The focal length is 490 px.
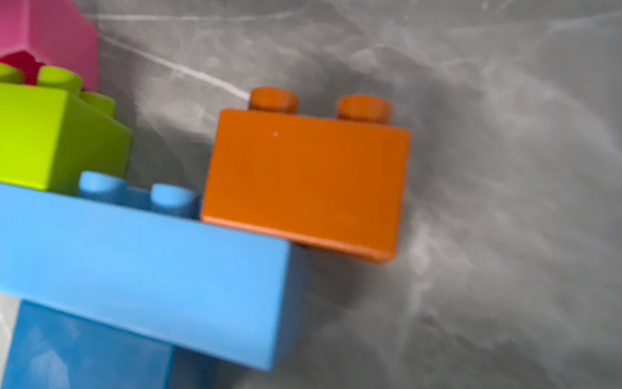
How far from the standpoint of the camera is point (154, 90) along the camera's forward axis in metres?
0.12

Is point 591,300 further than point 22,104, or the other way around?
point 591,300

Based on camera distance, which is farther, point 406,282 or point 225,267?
point 406,282

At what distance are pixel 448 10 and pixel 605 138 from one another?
0.04 m

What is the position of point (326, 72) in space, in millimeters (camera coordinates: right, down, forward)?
(2, -26, 114)

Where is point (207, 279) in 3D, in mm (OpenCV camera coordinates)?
(-16, 12, 75)

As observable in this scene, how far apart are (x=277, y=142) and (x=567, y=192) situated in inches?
2.31

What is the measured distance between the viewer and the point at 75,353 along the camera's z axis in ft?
0.25

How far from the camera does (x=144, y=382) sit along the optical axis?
7.6 cm

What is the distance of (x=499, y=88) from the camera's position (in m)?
0.11

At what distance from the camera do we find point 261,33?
0.12 meters

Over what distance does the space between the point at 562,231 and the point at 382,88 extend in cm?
4.1

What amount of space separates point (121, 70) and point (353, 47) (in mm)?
57

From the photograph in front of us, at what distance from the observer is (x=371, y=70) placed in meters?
0.11

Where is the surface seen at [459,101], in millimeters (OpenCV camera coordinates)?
(29, -18, 111)

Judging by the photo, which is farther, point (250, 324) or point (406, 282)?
point (406, 282)

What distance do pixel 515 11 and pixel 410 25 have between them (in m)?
0.02

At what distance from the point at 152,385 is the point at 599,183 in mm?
88

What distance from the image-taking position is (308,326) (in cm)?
10.6

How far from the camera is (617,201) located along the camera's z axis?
0.11 meters

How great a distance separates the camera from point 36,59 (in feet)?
0.29
